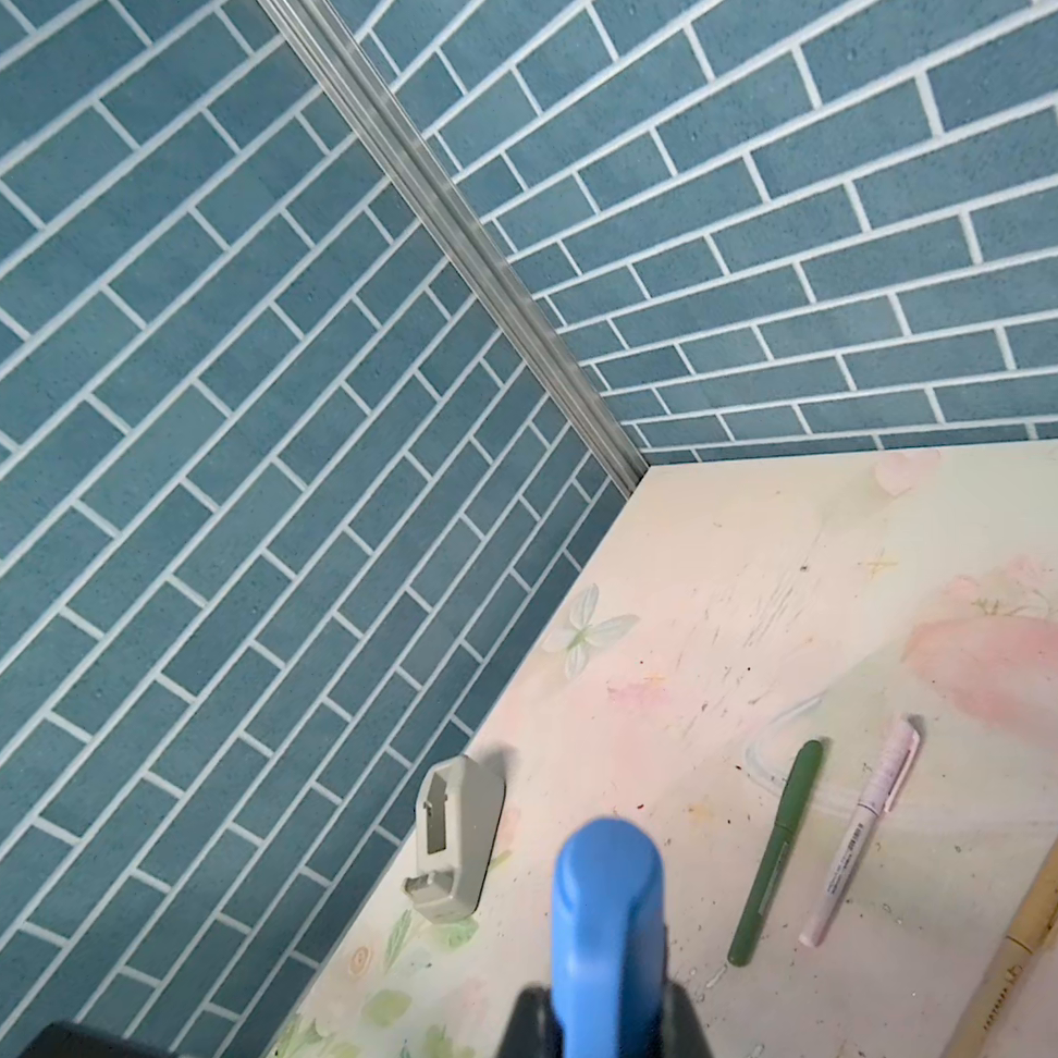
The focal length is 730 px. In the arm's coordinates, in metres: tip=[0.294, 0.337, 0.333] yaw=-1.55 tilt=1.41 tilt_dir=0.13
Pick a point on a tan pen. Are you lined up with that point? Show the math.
Tan pen: pixel (1044, 906)
Where the gripper would land if lowered vertically: below the image
Error right in the image ~ 0.051 m
Error up in the image ~ 0.149 m
Image right, in the arm's axes = (cos(yaw), sin(yaw)) = (cos(-1.55), sin(-1.55)) = (0.021, -1.000)
Image up, in the arm's axes = (-sin(yaw), cos(yaw)) = (1.000, 0.021)
Move = error right * image right + error up * image up = 0.051 * (0.021, -1.000) + 0.149 * (1.000, 0.021) = (0.150, -0.048) m
Goal = tip + move = (0.294, 0.337) + (0.150, -0.048) = (0.444, 0.289) m
Length of the move = sqrt(0.150**2 + (-0.048)**2) = 0.157 m
Lined up (within 0.02 m)? 0.157 >= 0.02, so no
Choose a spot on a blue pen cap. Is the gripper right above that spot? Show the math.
Blue pen cap: pixel (609, 869)
Where the gripper would land if lowered vertically: below the image
Error right in the image ~ 0.018 m
Error up in the image ~ 0.003 m
Image right, in the arm's axes = (cos(yaw), sin(yaw)) = (cos(-1.55), sin(-1.55)) = (0.021, -1.000)
Image up, in the arm's axes = (-sin(yaw), cos(yaw)) = (1.000, 0.021)
Move = error right * image right + error up * image up = 0.018 * (0.021, -1.000) + 0.003 * (1.000, 0.021) = (0.003, -0.018) m
Goal = tip + move = (0.294, 0.337) + (0.003, -0.018) = (0.297, 0.319) m
Length of the move = sqrt(0.003**2 + (-0.018)**2) = 0.018 m
Lined up (within 0.02 m)? 0.018 < 0.02, so yes
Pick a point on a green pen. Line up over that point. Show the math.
Green pen: pixel (797, 792)
Where the gripper would land if lowered vertically: below the image
Error right in the image ~ -0.050 m
Error up in the image ~ 0.257 m
Image right, in the arm's axes = (cos(yaw), sin(yaw)) = (cos(-1.55), sin(-1.55)) = (0.021, -1.000)
Image up, in the arm's axes = (-sin(yaw), cos(yaw)) = (1.000, 0.021)
Move = error right * image right + error up * image up = -0.050 * (0.021, -1.000) + 0.257 * (1.000, 0.021) = (0.256, 0.055) m
Goal = tip + move = (0.294, 0.337) + (0.256, 0.055) = (0.550, 0.392) m
Length of the move = sqrt(0.256**2 + 0.055**2) = 0.262 m
Already lined up (within 0.02 m)? 0.262 >= 0.02, so no
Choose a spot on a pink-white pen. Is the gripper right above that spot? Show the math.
Pink-white pen: pixel (876, 801)
Where the gripper would land if lowered vertically: below the image
Error right in the image ~ -0.005 m
Error up in the image ~ 0.229 m
Image right, in the arm's axes = (cos(yaw), sin(yaw)) = (cos(-1.55), sin(-1.55)) = (0.021, -1.000)
Image up, in the arm's axes = (-sin(yaw), cos(yaw)) = (1.000, 0.021)
Move = error right * image right + error up * image up = -0.005 * (0.021, -1.000) + 0.229 * (1.000, 0.021) = (0.229, 0.010) m
Goal = tip + move = (0.294, 0.337) + (0.229, 0.010) = (0.523, 0.347) m
Length of the move = sqrt(0.229**2 + 0.010**2) = 0.229 m
Lined up (within 0.02 m)? 0.229 >= 0.02, so no
